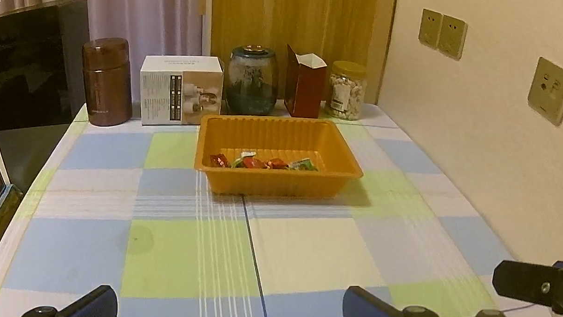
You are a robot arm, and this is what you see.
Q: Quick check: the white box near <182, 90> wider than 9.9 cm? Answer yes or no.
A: yes
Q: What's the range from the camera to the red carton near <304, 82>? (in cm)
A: ~76.0 cm
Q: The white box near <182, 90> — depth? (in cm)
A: ~72.4 cm
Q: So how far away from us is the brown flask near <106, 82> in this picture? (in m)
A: ~0.698 m
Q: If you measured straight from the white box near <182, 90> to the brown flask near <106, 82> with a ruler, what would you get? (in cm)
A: ~17.1 cm
